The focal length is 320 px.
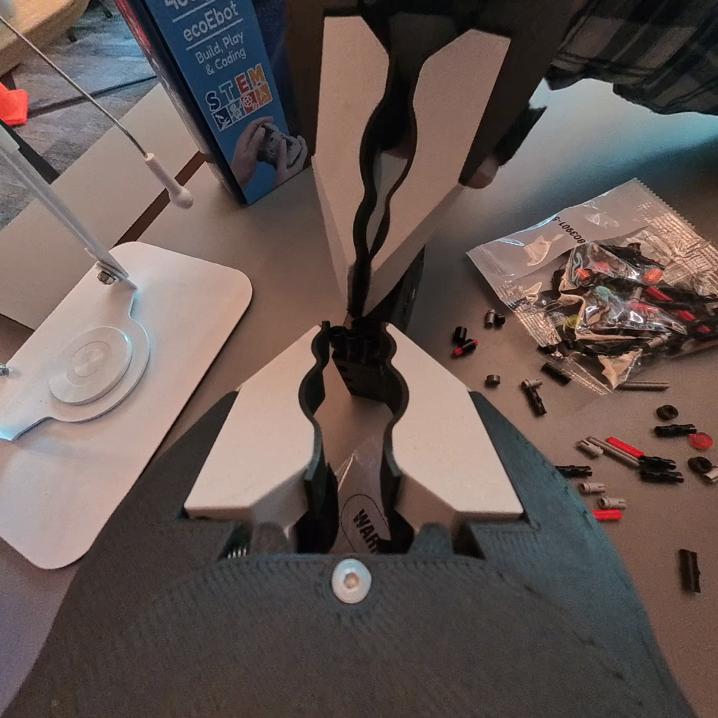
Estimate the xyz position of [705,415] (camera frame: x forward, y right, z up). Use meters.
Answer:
(0.170, 0.183, -0.030)

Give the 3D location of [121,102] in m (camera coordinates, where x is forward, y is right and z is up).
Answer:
(1.992, -1.512, 1.629)

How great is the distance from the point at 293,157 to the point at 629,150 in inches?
10.91

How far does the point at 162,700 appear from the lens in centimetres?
3.8

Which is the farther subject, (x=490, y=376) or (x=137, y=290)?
(x=137, y=290)

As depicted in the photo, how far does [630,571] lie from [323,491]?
14.7 cm

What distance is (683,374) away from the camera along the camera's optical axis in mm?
180

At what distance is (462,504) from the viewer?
0.210 feet

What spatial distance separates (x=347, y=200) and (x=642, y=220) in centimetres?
21.5

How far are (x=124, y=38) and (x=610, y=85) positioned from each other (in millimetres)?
3653

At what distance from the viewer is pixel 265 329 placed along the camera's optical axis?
0.234m

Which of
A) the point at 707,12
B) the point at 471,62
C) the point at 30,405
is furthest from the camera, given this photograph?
the point at 30,405

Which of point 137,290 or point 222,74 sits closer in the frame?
point 222,74

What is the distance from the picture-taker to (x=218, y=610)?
45 mm

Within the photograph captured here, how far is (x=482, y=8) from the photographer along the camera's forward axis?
0.099 meters

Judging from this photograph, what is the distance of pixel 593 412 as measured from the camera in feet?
0.586

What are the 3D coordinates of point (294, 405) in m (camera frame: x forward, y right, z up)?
(0.088, -0.018, -0.013)

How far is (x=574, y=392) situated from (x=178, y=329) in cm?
27.3

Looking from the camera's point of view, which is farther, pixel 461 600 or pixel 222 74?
pixel 222 74

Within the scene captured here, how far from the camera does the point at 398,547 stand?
14.2cm

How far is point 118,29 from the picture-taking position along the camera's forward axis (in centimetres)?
249.1

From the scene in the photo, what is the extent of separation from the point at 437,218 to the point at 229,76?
0.204m

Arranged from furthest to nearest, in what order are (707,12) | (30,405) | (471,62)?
(30,405) > (707,12) > (471,62)
